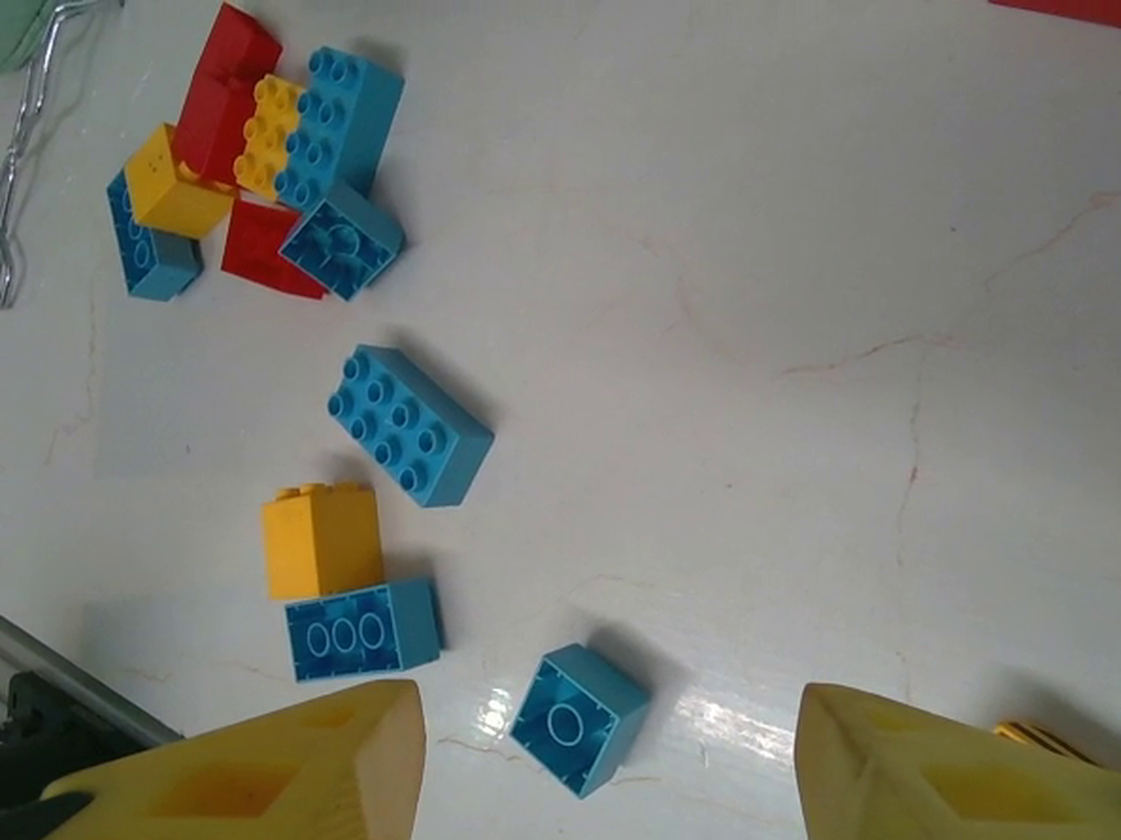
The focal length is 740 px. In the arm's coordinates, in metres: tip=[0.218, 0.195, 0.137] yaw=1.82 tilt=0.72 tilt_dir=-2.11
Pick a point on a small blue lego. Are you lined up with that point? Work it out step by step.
Small blue lego: pixel (582, 718)
Going straight down, the gripper lands at: (853, 587)
Error right in the image: about -0.075 m
Error up in the image: about -0.043 m
Image right, in the arm's axes = (cos(yaw), sin(yaw)) = (cos(1.82), sin(1.82)) = (-0.247, 0.969)
Image up, in the arm's axes = (-sin(yaw), cos(yaw)) = (-0.969, -0.247)
Move = error right * image right + error up * image up = -0.075 * (-0.247, 0.969) + (-0.043) * (-0.969, -0.247) = (0.060, -0.062) m
New position = tip + move = (0.218, 0.195) + (0.060, -0.062) = (0.278, 0.133) m
Distance to move = sqrt(0.060^2 + (-0.062)^2) = 0.086 m
Lined up (within 0.02 m)? 0.086 >= 0.02, so no
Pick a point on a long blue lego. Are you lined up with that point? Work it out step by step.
Long blue lego: pixel (412, 425)
Going straight down, the gripper lands at: (853, 587)
Error right in the image: about -0.147 m
Error up in the image: about 0.047 m
Image right, in the arm's axes = (cos(yaw), sin(yaw)) = (cos(1.82), sin(1.82)) = (-0.247, 0.969)
Image up, in the arm's axes = (-sin(yaw), cos(yaw)) = (-0.969, -0.247)
Move = error right * image right + error up * image up = -0.147 * (-0.247, 0.969) + 0.047 * (-0.969, -0.247) = (-0.009, -0.154) m
New position = tip + move = (0.218, 0.195) + (-0.009, -0.154) = (0.209, 0.041) m
Distance to move = sqrt((-0.009)^2 + (-0.154)^2) = 0.154 m
Lined up (within 0.02 m)? 0.154 >= 0.02, so no
